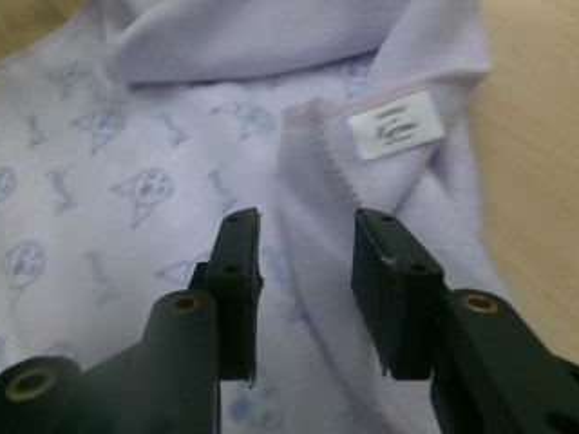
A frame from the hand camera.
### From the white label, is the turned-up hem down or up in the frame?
down

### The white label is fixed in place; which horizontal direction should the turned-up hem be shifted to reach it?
right

